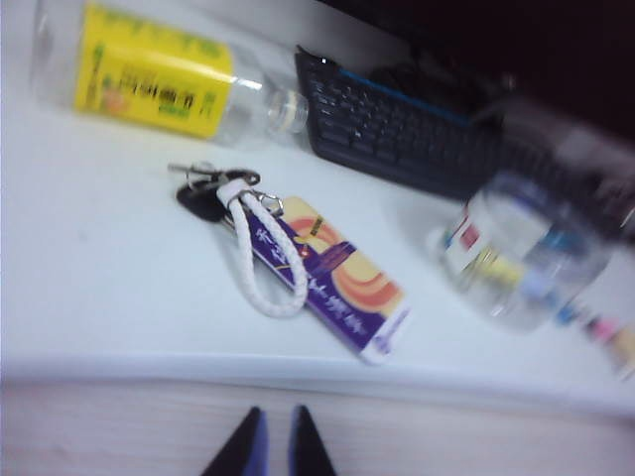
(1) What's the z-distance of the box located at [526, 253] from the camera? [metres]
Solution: It's roughly 0.300 m from the lens.
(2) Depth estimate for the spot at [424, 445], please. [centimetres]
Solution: Looks like 29.1 cm.
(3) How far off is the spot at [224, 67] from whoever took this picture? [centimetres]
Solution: 28.3 cm from the camera.
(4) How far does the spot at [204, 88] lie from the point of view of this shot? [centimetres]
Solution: That's 28.0 cm.
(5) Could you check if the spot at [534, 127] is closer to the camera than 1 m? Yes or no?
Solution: yes
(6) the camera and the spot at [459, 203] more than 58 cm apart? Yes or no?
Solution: no
